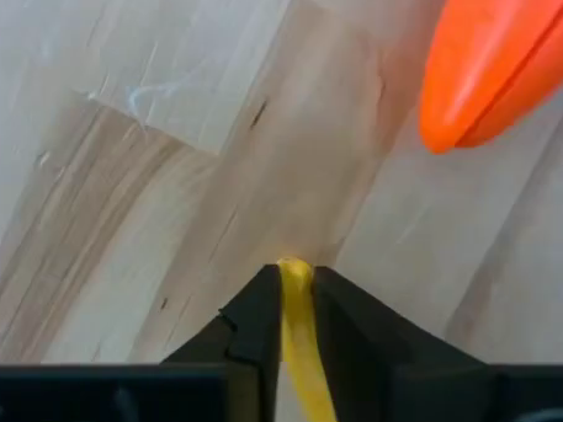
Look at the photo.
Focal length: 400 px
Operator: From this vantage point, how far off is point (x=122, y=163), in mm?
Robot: 108 millimeters.
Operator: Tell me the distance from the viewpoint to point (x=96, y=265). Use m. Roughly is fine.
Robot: 0.11 meters.
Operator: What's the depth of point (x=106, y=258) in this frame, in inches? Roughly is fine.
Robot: 4 inches.
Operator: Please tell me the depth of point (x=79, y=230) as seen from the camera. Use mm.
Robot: 107 millimeters.
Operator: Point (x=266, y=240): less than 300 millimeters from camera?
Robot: Yes.
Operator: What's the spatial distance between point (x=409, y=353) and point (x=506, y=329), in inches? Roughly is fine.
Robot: 4 inches.
